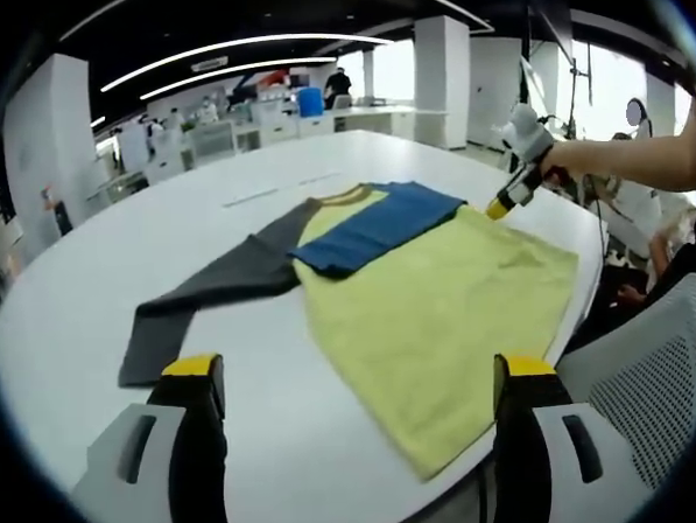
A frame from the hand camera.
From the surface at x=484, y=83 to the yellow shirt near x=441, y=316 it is 5448 millimeters.
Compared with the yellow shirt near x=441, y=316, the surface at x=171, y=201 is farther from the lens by 338 millimeters.
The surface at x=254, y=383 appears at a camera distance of 185 millimeters.
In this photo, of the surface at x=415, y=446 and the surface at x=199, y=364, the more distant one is the surface at x=415, y=446.
